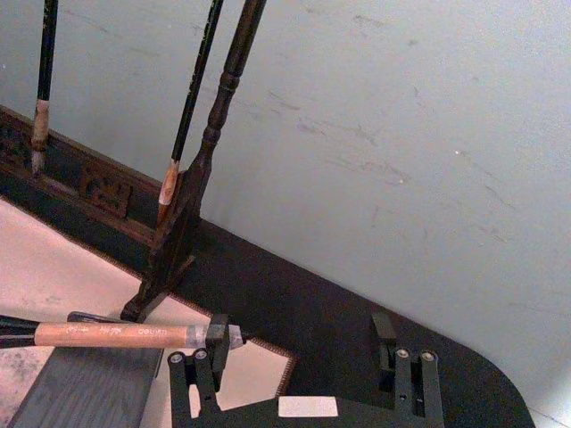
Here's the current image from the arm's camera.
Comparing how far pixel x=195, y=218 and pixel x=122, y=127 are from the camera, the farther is pixel x=122, y=127.
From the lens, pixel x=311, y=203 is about 16.9 inches away.
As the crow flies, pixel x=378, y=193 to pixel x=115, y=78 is 14.1 inches.
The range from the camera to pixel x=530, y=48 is 12.6 inches.
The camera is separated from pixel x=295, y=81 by 15.2 inches.
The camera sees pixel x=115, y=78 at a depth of 17.5 inches.
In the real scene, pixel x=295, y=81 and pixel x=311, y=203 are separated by 5.6 inches, point to point.
